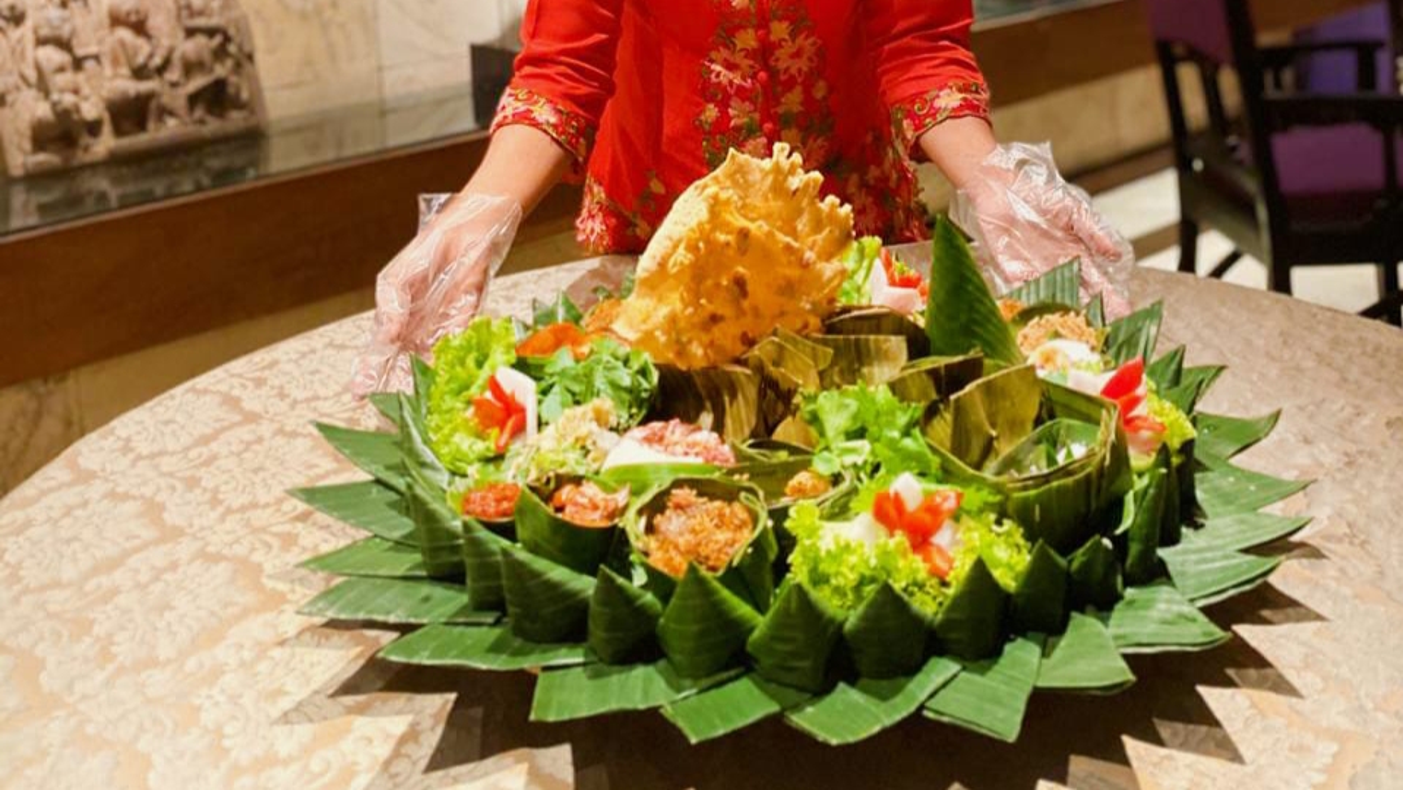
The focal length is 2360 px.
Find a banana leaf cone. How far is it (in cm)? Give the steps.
Location: (741, 563)
Opposite edges: (631, 506), (771, 565)
Apparent size = √((771 - 631)² + (565 - 506)²) = 152 px
True size ≈ 9.0 cm
Distance = focal length · true size / apparent size = 2360 · 9.0 / 152 = 139.7 cm
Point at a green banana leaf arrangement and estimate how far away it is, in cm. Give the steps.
Location: (783, 625)
Opposite edges: (307, 603), (1302, 486)
Apparent size = √((1302 - 307)² + (603 - 486)²) = 1002 px
True size ≈ 60.8 cm
Distance = focal length · true size / apparent size = 2360 · 60.8 / 1002 = 143.2 cm
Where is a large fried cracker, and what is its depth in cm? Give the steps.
Location: (739, 264)
Opposite edges: (634, 345), (821, 185)
Apparent size = √((821 - 634)² + (345 - 185)²) = 246 px
True size ≈ 16.9 cm
Distance = focal length · true size / apparent size = 2360 · 16.9 / 246 = 162.1 cm
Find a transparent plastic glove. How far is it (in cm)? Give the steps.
Location: (435, 284)
Opposite edges: (359, 395), (493, 195)
Apparent size = √((493 - 359)² + (395 - 195)²) = 241 px
True size ≈ 18.6 cm
Distance = focal length · true size / apparent size = 2360 · 18.6 / 241 = 182.1 cm
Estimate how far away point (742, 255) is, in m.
1.61
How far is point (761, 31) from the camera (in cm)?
205.4
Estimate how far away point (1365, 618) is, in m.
1.48
